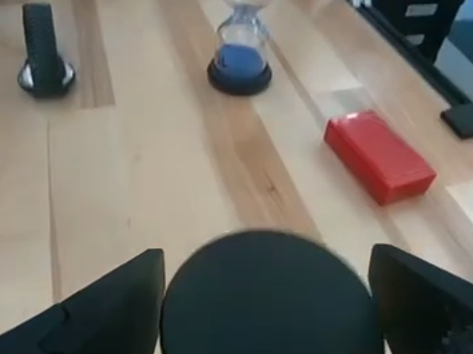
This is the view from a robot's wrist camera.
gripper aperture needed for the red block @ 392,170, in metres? Around 0.035 metres.
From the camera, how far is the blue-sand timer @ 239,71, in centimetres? Around 29.6 centimetres.
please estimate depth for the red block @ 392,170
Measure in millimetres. Around 240 millimetres.
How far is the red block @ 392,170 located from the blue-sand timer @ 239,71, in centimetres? Around 12.3 centimetres.
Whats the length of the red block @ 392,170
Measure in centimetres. Around 6.3 centimetres.
